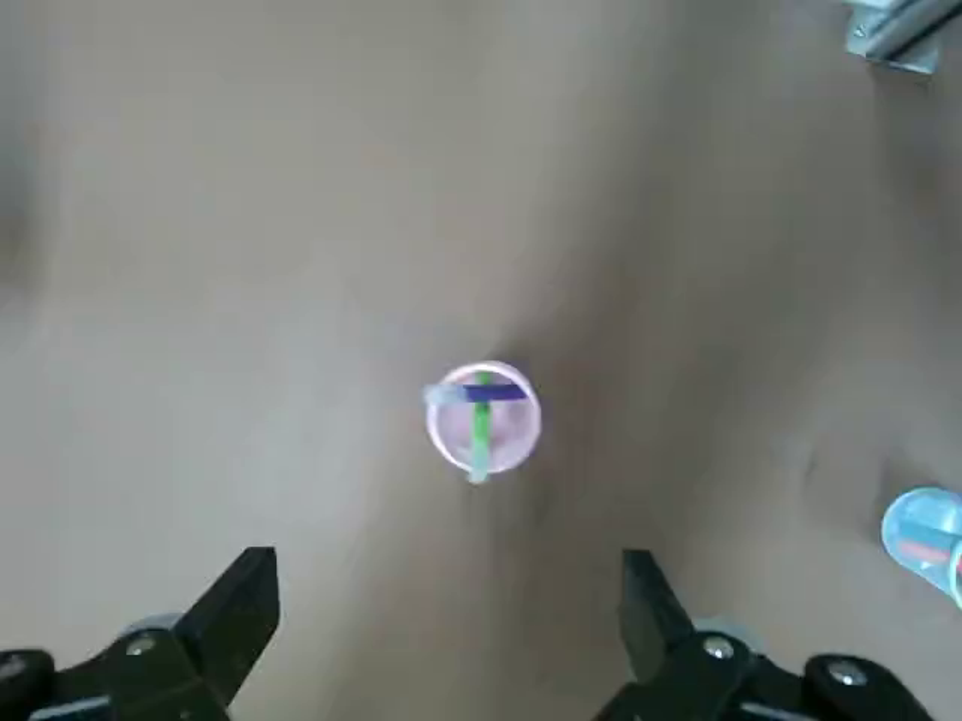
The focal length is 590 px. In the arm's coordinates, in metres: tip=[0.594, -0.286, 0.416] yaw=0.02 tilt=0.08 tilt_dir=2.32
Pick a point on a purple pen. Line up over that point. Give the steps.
Purple pen: at (493, 394)
Where the gripper would land: (503, 396)
Gap right in the image ≈ -0.008 m
Gap up in the image ≈ 0.002 m
Image right, in the arm's axes = (cos(yaw), sin(yaw)) = (cos(0.02), sin(0.02)) = (1.000, 0.020)
Image up, in the arm's axes = (-sin(yaw), cos(yaw)) = (-0.020, 1.000)
Move = gap right · image right + gap up · image up = -0.008 · (1.000, 0.020) + 0.002 · (-0.020, 1.000) = (-0.008, 0.002) m
Goal = tip + move = (0.594, -0.286) + (-0.008, 0.002) = (0.586, -0.284) m
Distance to move = √((-0.008)² + 0.002²) = 0.008 m
Lined up already (within 0.02 m)? 0.008 < 0.02, so yes
